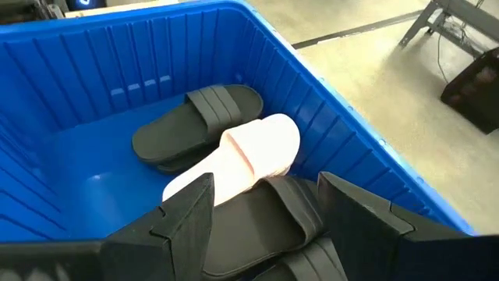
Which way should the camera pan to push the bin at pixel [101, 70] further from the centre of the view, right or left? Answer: right
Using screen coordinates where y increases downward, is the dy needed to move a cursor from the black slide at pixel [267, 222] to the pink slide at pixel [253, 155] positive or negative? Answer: negative
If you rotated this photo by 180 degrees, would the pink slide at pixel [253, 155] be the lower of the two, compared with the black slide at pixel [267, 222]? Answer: yes
